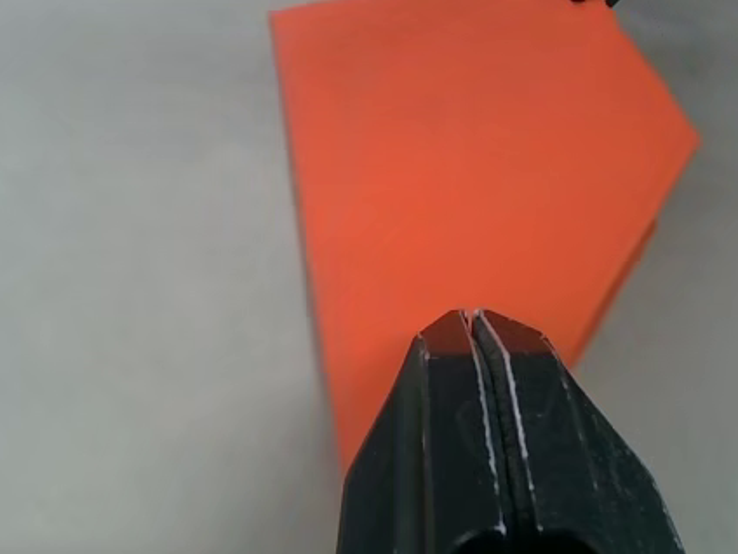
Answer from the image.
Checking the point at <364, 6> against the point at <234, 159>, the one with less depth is the point at <234, 159>.
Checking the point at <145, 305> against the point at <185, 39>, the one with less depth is the point at <145, 305>.
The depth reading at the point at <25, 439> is 90 millimeters.
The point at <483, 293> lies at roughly 109 millimeters from the camera.
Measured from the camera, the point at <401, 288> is 110 millimeters away.
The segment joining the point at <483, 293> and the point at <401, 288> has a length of 13 millimeters.
